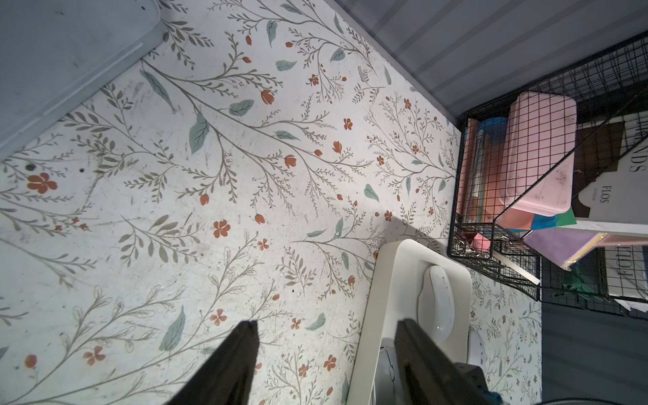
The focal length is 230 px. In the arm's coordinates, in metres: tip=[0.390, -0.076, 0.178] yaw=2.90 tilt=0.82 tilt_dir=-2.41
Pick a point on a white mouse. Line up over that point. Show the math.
White mouse: at (435, 298)
Spot straight below the gripper: (241, 280)
Error right in the picture ≈ 0.283 m
Error up in the picture ≈ -0.042 m
Picture right, in the arm's axes = (cos(yaw), sin(yaw)) = (cos(2.90), sin(2.90)) = (-0.971, 0.239)
Picture up, in the arm's axes = (-sin(yaw), cos(yaw)) = (-0.239, -0.971)
Move = error right · picture right + error up · picture up = 0.283 · (-0.971, 0.239) + (-0.042) · (-0.239, -0.971) = (-0.265, 0.108) m
Goal = tip + move = (0.390, -0.076) + (-0.265, 0.108) = (0.125, 0.032) m
Distance to move = √((-0.265)² + 0.108²) = 0.286 m
Already lined up (within 0.02 m)? 0.286 ≥ 0.02, so no
